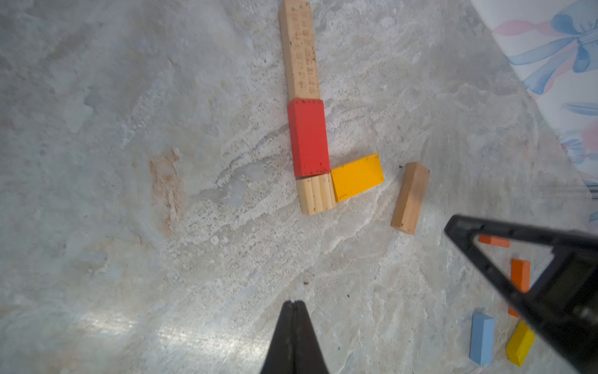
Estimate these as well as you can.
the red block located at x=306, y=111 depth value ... 7 inches
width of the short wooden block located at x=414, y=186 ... 1 inch
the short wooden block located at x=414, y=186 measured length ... 3 inches
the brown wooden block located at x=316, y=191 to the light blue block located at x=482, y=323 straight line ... 13 inches
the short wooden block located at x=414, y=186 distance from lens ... 9 inches
